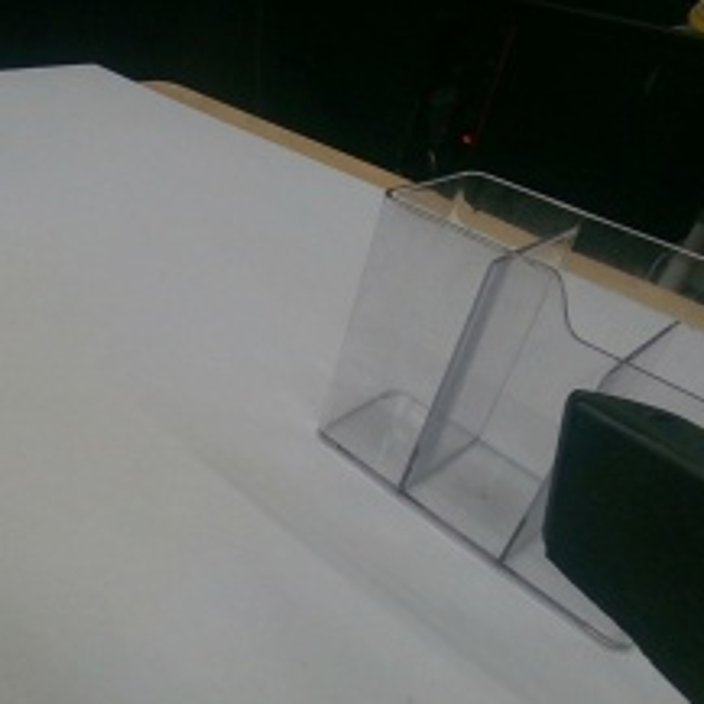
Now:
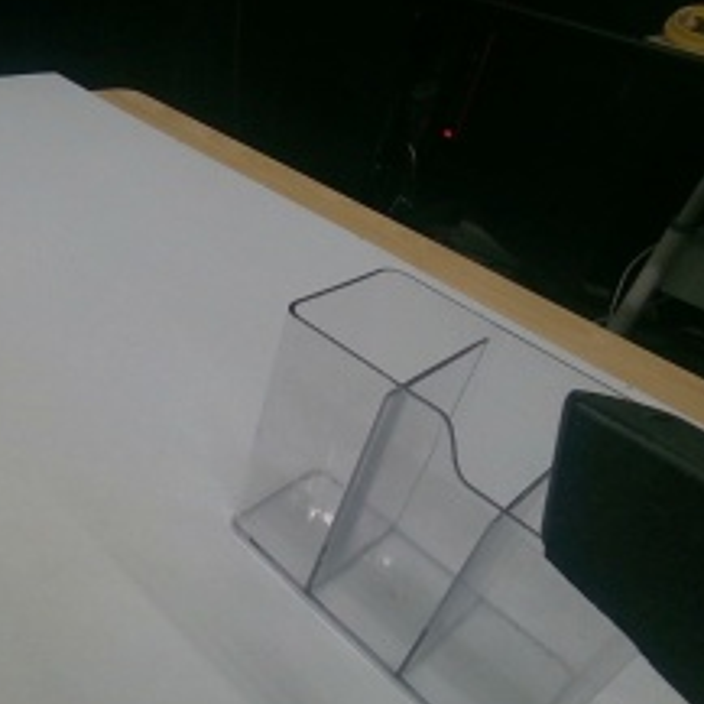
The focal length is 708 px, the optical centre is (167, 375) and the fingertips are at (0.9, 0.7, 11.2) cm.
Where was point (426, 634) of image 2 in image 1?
[523, 526]
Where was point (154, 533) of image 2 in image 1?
[242, 444]
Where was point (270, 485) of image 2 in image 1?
[352, 402]
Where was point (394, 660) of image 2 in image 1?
[494, 549]
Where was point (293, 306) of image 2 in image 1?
[389, 192]
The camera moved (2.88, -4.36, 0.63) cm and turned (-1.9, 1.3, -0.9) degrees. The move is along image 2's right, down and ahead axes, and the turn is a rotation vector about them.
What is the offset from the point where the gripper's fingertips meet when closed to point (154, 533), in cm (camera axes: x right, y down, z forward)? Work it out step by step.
Same point in image 1: (242, 444)
Lens distortion: small
Without the rotation = (242, 444) rotated by (1.9, -1.3, 0.9) degrees = (225, 421)
Parallax in y = 421 - 533 = -112 px
Pixels from centre = 421 - 375 = 46 px
Depth = (focal length × move down - pixels from centre × move ahead) / parallax = (708 × (-4.36) - 46 × 0.63) / (-112) = (-3086.88 - 28.98) / (-112) = -3115.86 / (-112) = 27.8 cm
Right of the camera = (x - centre x) × depth / focal length = (154 - 167) × 27.8 / 708 = -0.5 cm
Down from the camera = (y - centre y) × depth / focal length = (533 - 375) × 27.8 / 708 = 6.2 cm
Offset = (right, down, depth) - fingertips = (-0.5, 6.2, 27.8) - (0.9, 0.7, 11.2) = (-1.4, 5.5, 16.6) cm
Would closing now pinch that exact spot? no
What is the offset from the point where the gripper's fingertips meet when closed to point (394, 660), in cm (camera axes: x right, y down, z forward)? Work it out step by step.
Same point in image 1: (494, 549)
Lens distortion: small
Without the rotation = (494, 549) rotated by (1.9, -1.3, 0.9) degrees = (470, 528)
Parallax in y = 528 - 660 = -132 px
Pixels from centre = 528 - 375 = 153 px
Depth = (focal length × move down - pixels from centre × move ahead) / parallax = (708 × (-4.36) - 153 × 0.63) / (-132) = (-3086.88 - 96.39) / (-132) = -3183.27 / (-132) = 24.1 cm
Right of the camera = (x - centre x) × depth / focal length = (394 - 167) × 24.1 / 708 = 7.7 cm
Down from the camera = (y - centre y) × depth / focal length = (660 - 375) × 24.1 / 708 = 9.7 cm
Offset = (right, down, depth) - fingertips = (7.7, 9.7, 24.1) - (0.9, 0.7, 11.2) = (6.8, 9.0, 12.9) cm
Would closing now pinch that exact spot? no
